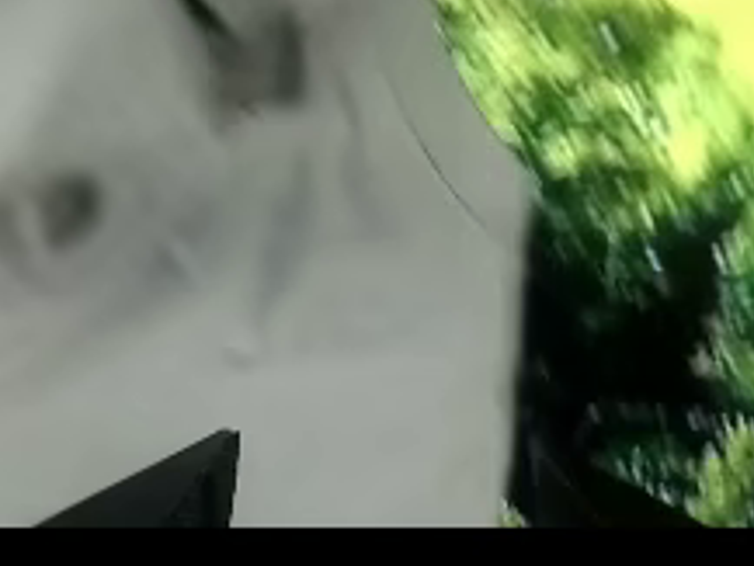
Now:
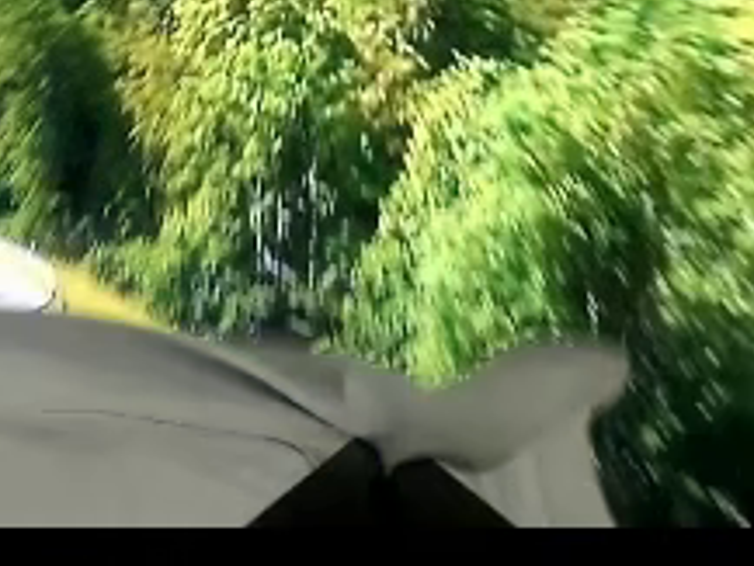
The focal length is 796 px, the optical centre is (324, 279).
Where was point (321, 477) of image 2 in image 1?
on the gripper
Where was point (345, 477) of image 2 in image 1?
on the gripper
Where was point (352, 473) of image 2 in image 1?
on the gripper
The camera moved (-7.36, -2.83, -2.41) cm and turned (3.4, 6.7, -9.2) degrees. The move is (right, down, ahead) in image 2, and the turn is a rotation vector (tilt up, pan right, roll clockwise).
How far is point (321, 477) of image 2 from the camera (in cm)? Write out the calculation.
Match in image 1: it moves with the camera, so can't triangulate
Estimated depth ≈ 13.4 cm
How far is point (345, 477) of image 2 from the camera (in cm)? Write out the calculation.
Match in image 1: it moves with the camera, so can't triangulate
Estimated depth ≈ 13.4 cm
